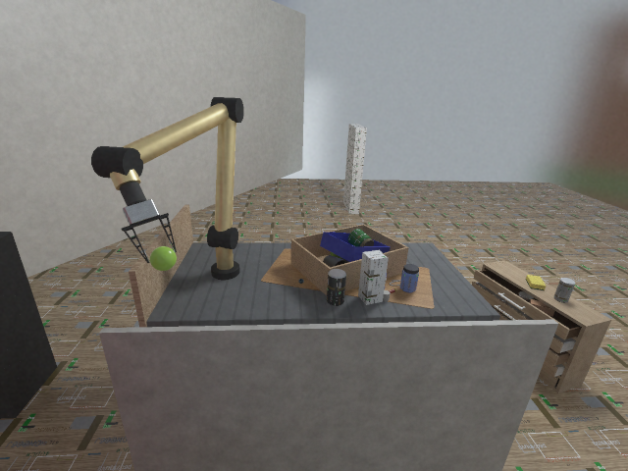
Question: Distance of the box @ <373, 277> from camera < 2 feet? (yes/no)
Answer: No

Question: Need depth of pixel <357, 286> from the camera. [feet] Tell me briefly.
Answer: Approximately 4.5 feet.

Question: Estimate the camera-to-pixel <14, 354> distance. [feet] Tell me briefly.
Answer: It's roughly 5.1 feet from the lens.

